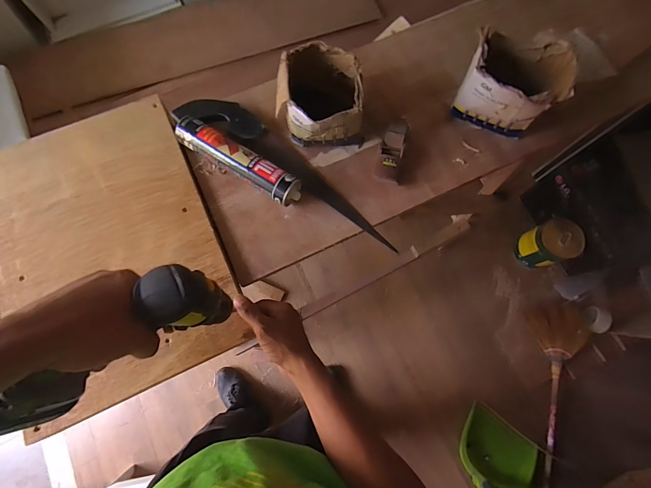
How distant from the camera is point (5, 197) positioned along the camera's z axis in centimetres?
50.1

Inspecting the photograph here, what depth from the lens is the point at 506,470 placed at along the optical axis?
1127mm

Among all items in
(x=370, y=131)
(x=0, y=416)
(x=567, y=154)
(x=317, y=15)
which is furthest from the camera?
(x=317, y=15)

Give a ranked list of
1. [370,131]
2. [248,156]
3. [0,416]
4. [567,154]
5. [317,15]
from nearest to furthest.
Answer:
[0,416], [248,156], [370,131], [567,154], [317,15]

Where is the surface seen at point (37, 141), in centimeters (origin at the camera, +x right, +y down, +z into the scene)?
(-48.7, -17.4, 54.3)

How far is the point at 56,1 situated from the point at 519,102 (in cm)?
215.5

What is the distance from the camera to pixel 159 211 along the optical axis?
498mm

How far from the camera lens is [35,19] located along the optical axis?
1.537 meters

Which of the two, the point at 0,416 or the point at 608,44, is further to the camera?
the point at 608,44

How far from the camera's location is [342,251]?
53.36 inches

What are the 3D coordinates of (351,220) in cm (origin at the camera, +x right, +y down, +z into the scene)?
(4.2, -3.7, 51.6)

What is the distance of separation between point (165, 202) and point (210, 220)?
0.073 meters

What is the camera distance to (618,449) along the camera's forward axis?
1.177 meters

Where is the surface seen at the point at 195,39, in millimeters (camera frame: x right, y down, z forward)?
(-658, -1037, 1623)

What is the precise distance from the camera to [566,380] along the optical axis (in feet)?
4.061

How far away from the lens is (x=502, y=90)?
46.2 cm

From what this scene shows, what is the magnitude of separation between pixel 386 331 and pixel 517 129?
948mm

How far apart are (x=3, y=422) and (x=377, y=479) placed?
34.7cm

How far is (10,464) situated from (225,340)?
145.7 cm

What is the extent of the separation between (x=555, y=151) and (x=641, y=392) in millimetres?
902

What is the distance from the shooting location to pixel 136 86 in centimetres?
157.5

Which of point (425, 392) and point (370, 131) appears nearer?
point (370, 131)

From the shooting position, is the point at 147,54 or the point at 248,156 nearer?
the point at 248,156
